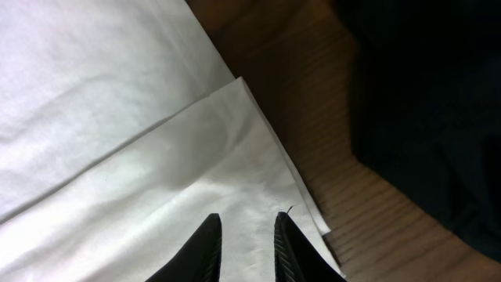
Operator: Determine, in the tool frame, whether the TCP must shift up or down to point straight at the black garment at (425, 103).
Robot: Up
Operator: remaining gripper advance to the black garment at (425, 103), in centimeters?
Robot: Approximately 3.2cm
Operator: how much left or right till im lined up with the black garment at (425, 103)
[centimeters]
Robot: Right: 7.5cm
